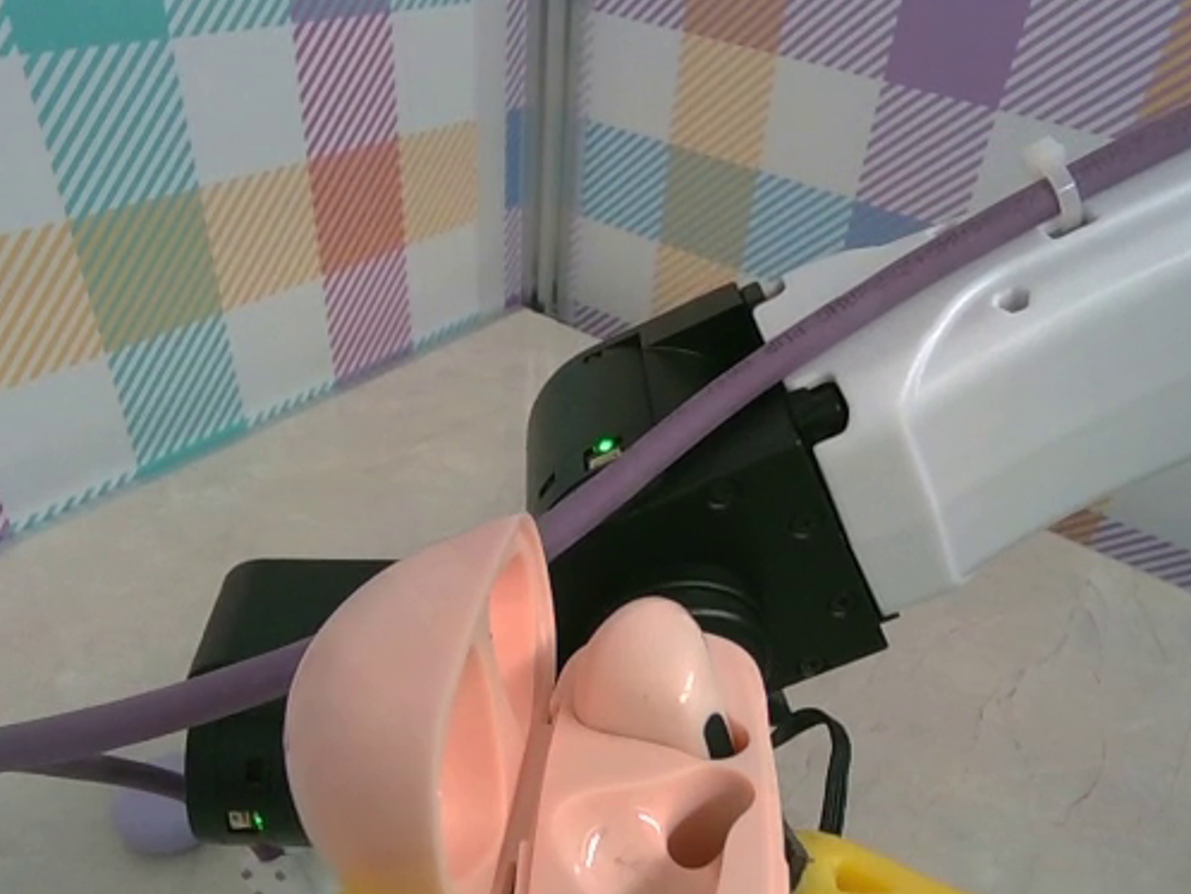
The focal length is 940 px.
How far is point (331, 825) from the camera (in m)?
0.06
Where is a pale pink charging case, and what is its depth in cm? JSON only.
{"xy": [474, 821], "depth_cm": 6.9}
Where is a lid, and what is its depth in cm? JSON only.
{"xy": [419, 689], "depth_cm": 6.3}
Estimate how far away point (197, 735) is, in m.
0.20
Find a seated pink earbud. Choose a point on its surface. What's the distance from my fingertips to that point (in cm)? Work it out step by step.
Where the fingertips would meet: at (656, 891), depth ≈ 9.3 cm
Seated pink earbud: at (644, 677), depth ≈ 8.3 cm
Ahead = object depth - fingertip depth = 8.3 - 9.3 = -1.0 cm
Right of the fingertips ≈ -0.1 cm
Down from the fingertips ≈ -2.3 cm
Distance = √(ahead² + right² + down²) = √((-1.0)² + (-0.1)² + (-2.3)²) = 2.5 cm
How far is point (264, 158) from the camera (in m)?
0.64
